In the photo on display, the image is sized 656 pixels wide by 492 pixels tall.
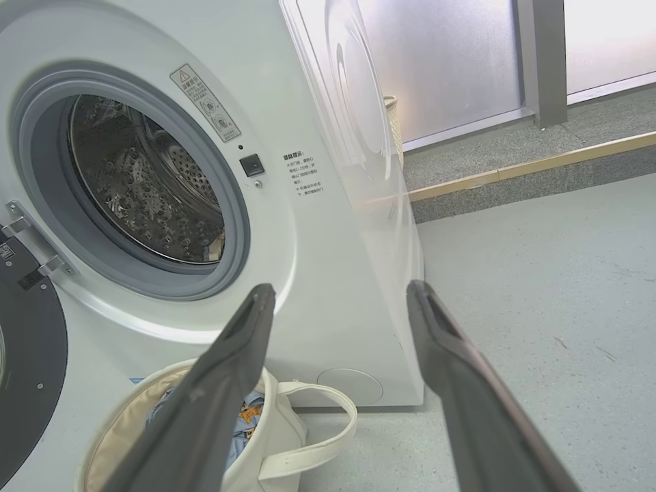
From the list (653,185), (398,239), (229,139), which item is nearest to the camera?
(229,139)

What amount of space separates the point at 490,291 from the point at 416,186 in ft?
1.44

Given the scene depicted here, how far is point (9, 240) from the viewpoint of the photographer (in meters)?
0.48

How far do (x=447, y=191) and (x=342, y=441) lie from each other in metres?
0.82

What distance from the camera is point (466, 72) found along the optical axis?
118.9 cm

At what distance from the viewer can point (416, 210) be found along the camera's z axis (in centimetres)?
106.7

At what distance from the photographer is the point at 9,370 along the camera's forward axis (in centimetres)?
46.2

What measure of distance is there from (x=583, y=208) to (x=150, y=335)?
3.483 ft

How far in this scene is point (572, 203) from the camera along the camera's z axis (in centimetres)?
89.8

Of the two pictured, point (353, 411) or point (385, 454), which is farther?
point (385, 454)

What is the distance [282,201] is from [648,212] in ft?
3.00

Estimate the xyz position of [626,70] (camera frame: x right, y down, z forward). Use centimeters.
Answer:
(97.3, -57.4, 101.9)

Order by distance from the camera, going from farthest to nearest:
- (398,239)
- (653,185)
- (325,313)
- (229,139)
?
(653,185) > (398,239) > (325,313) > (229,139)

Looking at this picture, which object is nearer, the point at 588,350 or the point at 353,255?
the point at 353,255

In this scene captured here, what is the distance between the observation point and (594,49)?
1.01 m

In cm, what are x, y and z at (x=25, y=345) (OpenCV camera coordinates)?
(-43.8, 14.4, 48.3)

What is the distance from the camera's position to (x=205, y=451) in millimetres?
62

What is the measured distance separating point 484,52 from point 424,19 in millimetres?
242

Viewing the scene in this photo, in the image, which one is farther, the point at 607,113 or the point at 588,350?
the point at 607,113

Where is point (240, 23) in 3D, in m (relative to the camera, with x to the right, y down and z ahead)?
(-0.074, -0.189, 0.283)

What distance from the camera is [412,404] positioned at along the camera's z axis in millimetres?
544

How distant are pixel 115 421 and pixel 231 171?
0.45m

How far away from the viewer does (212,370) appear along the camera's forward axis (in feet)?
0.25
